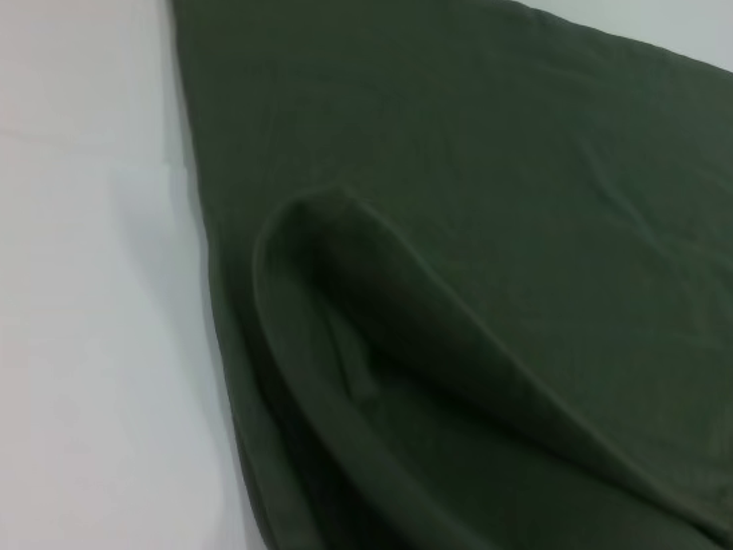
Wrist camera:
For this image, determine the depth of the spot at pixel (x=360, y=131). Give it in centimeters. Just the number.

36.0

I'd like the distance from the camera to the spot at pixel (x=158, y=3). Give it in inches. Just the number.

14.3

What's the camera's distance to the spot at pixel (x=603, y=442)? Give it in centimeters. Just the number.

28.1

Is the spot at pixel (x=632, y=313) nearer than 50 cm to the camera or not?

yes

